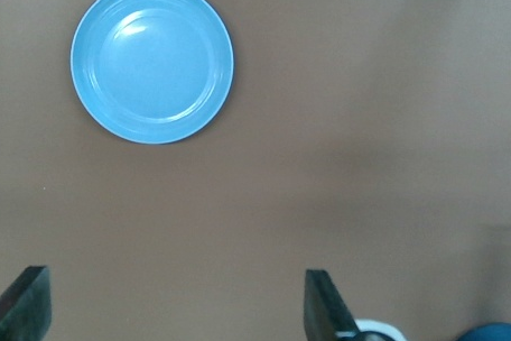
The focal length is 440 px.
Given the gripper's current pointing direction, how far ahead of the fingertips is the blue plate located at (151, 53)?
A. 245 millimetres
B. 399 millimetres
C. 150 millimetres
B
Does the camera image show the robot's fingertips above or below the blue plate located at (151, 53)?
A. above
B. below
B
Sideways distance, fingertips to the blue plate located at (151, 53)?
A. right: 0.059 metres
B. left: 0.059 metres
B
